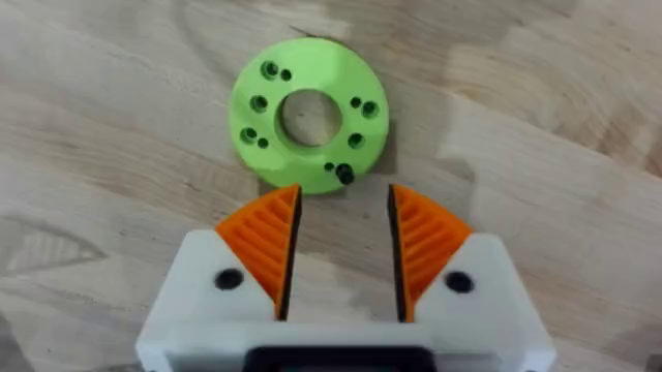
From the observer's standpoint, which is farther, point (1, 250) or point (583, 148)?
point (1, 250)

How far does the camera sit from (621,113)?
9.02 inches

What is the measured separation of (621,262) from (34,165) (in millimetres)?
398

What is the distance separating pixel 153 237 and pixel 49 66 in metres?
0.119

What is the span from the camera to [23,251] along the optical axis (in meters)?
0.259

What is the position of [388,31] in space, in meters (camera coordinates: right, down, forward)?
(0.030, -0.084, 0.212)

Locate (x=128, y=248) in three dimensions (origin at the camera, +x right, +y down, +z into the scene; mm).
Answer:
(-142, 47, 259)

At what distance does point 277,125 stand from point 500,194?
150 mm

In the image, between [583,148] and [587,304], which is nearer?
[583,148]

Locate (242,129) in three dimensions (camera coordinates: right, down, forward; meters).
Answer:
(-0.052, -0.029, 0.211)

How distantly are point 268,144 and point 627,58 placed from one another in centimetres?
21.4

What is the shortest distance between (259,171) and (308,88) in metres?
0.056

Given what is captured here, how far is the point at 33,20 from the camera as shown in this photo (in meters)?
0.209

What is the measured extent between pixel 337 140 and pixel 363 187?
0.045 meters

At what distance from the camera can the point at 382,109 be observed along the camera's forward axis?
206 mm

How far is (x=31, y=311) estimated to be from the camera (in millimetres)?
277

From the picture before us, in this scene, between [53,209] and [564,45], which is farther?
[53,209]

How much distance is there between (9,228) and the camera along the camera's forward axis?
0.253m

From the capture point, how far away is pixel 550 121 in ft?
0.757

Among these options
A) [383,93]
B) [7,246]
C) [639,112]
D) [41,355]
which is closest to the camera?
[383,93]

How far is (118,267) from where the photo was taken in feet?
0.866

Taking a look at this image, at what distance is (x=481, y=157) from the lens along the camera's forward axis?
9.38 inches

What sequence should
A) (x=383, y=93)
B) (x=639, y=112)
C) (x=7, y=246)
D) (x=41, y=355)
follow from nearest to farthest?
(x=383, y=93), (x=639, y=112), (x=7, y=246), (x=41, y=355)
